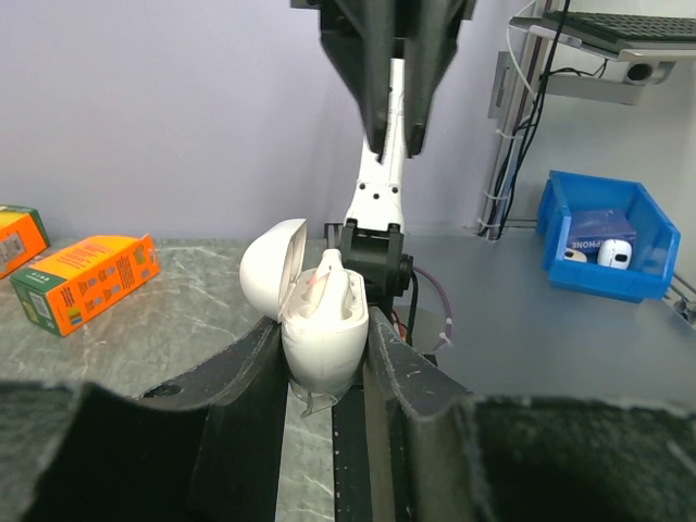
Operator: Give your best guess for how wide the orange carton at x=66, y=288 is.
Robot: 4 in
